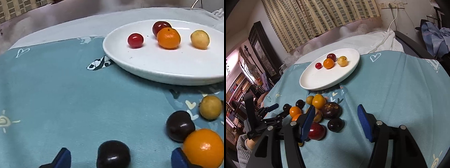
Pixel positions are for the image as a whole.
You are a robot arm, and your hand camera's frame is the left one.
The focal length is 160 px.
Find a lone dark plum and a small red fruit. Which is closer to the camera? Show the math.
Lone dark plum: pixel (113, 159), depth ≈ 12.1 cm
Small red fruit: pixel (135, 40), depth ≈ 27.8 cm
Compare the depths: 12.1 < 27.8
Closer: lone dark plum
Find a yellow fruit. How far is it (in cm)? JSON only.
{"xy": [199, 39], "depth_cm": 25.7}
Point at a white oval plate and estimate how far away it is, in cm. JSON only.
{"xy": [211, 69], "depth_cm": 22.0}
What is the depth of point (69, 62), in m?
0.285
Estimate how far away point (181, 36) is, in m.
0.312
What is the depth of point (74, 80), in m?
0.241
